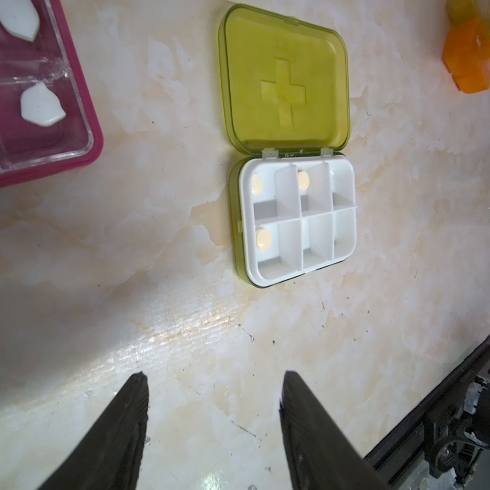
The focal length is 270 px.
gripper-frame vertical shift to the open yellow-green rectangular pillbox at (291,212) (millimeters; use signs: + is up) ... 27
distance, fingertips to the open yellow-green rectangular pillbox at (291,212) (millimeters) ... 104
